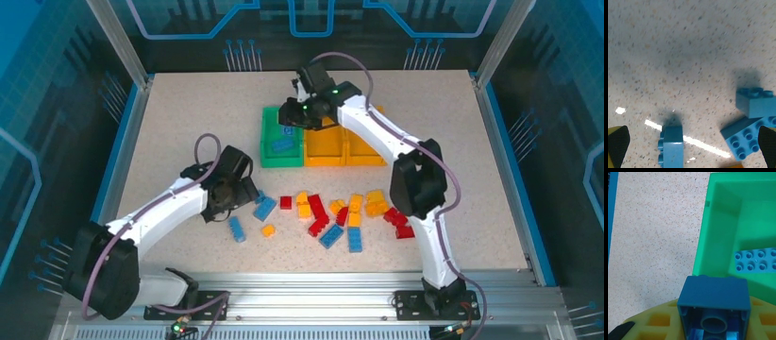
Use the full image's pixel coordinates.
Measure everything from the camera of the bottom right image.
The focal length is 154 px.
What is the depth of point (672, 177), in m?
0.321
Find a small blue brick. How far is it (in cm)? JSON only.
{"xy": [714, 299], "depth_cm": 6.3}
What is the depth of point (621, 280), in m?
0.439
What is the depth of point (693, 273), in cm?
18.8
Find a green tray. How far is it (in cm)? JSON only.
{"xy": [704, 242], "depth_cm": 17.9}
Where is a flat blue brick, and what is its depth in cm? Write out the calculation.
Position in the image: (758, 259)
Edge pixels: (757, 249), (759, 273)
Apparent size = √((759 − 757)² + (273 − 249)²) = 24 px
True size ≈ 3.1 cm
Depth = focal length × true size / apparent size = 154 × 3.1 / 24 = 19.9 cm
